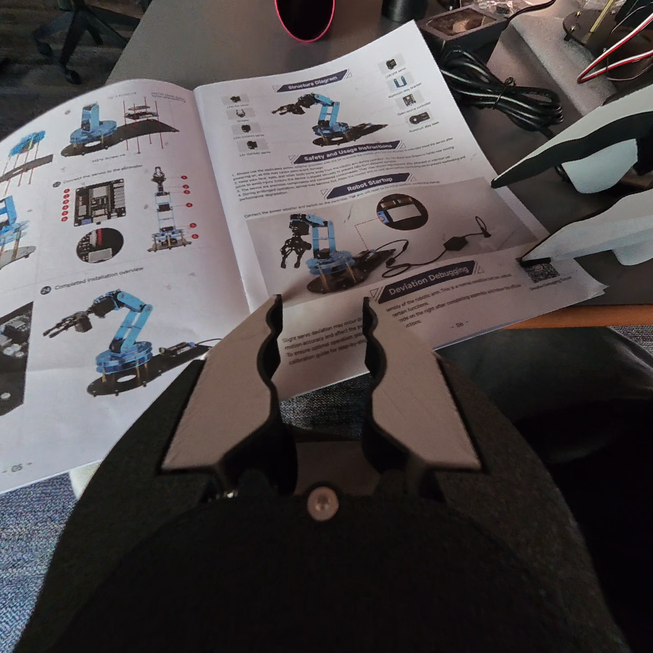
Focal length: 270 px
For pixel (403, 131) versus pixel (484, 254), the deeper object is pixel (403, 131).
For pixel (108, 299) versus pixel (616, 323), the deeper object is pixel (616, 323).
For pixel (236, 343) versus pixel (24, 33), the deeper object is pixel (24, 33).
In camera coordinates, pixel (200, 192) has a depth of 0.182 metres.
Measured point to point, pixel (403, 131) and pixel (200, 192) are 0.174 metres apart.
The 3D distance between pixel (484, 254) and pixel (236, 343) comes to 0.165 metres.
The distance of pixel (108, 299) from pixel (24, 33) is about 2.988 metres.
